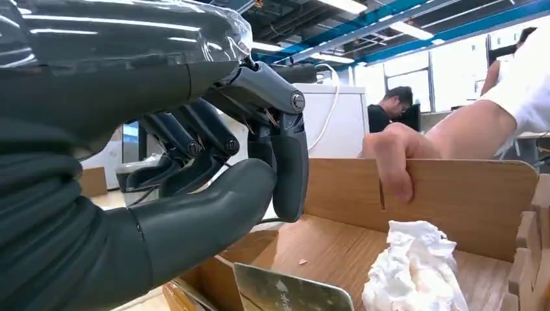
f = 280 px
Q: depth check: the surface at x=399, y=255 vs the surface at x=411, y=192, which is farther
A: the surface at x=411, y=192
Q: What's the distance to the surface at x=399, y=235 from the camera position? A rough figure will do.
A: approximately 14 centimetres
Q: Where along the depth axis is the surface at x=445, y=280, counting from the camera? A rough figure will do.
A: approximately 13 centimetres
Q: how far away is the surface at x=425, y=260 from the surface at x=445, y=280
A rough figure will do.
A: approximately 1 centimetre
Q: Please estimate how far the surface at x=399, y=255 lies from the surface at x=423, y=227. A rough figure will do.
A: approximately 2 centimetres
Q: Guess how far the surface at x=423, y=227 is from the lens. A rough figure will do.
A: approximately 14 centimetres
